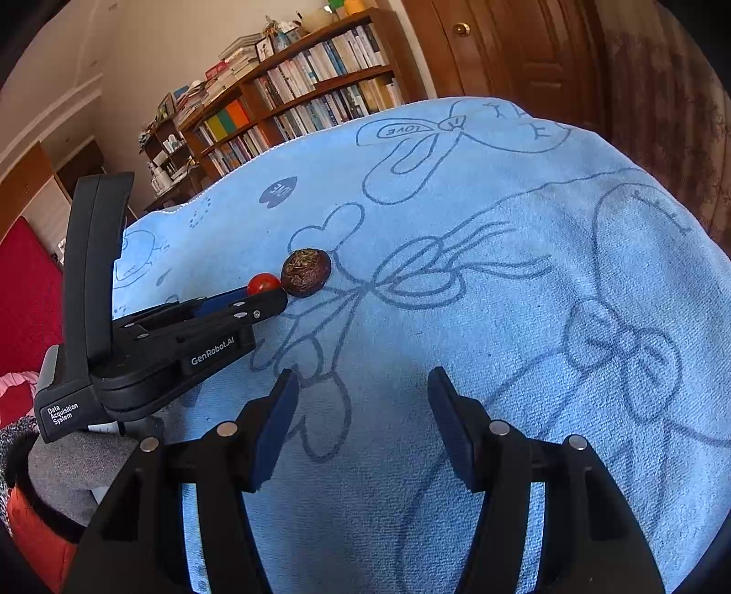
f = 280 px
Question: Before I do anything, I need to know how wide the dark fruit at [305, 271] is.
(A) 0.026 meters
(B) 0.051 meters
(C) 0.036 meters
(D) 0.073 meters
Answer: C

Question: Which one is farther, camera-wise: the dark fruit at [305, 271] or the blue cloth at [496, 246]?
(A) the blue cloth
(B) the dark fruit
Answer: B

